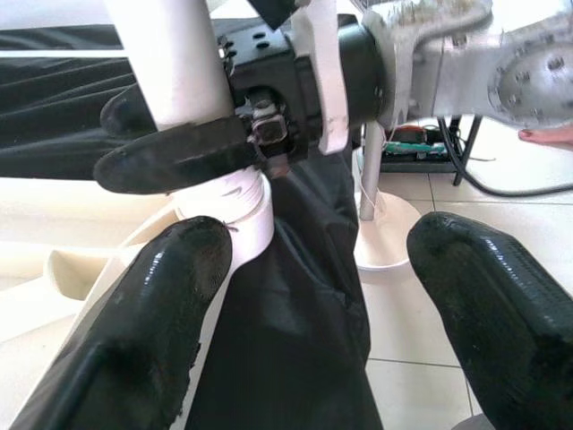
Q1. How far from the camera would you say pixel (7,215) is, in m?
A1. About 0.290 metres from the camera.

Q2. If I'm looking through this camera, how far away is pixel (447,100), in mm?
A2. 161 millimetres.

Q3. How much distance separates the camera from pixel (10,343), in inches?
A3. Roughly 8.0 inches.

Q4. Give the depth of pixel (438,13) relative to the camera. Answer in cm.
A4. About 13.9 centimetres.

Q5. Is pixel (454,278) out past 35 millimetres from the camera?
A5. yes

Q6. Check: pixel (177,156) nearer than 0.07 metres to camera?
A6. no

